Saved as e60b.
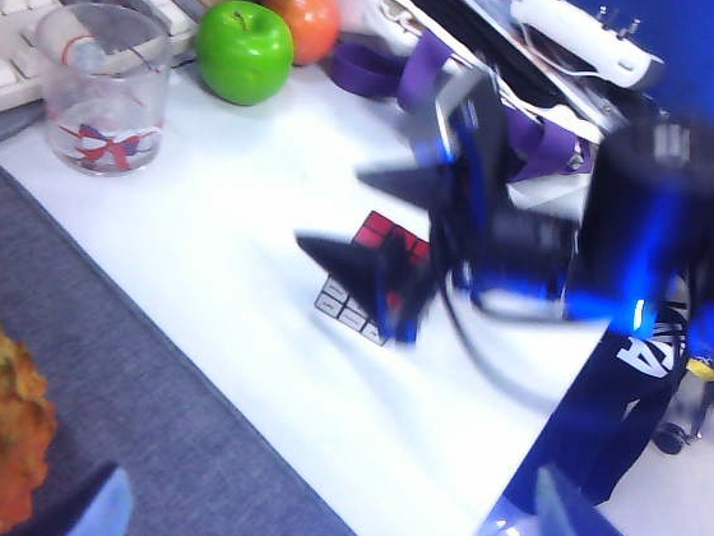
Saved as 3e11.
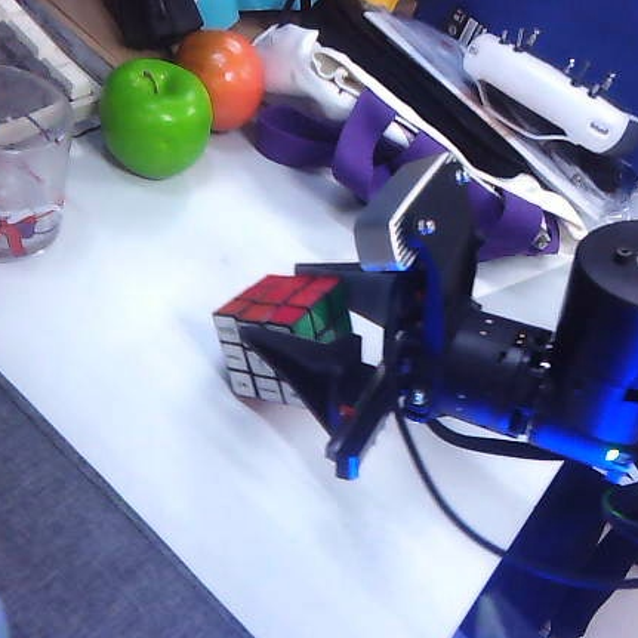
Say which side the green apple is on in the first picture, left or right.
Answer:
Left
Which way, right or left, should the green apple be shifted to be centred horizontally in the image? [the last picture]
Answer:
Right
